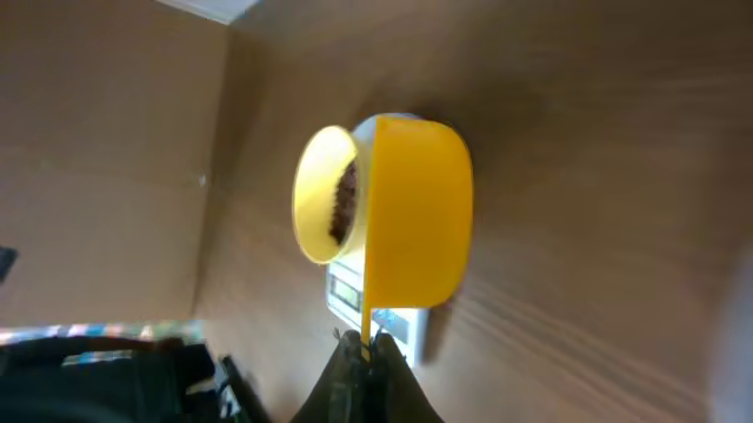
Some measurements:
Horizontal and vertical move so the jaws point at the scoop @ [414, 212]?
A. 0.011 m to the right, 0.029 m down B. 0.011 m to the right, 0.029 m up
B

How far should the end effector advance along its axis to be level with the scoop @ [414, 212]?
0.020 m

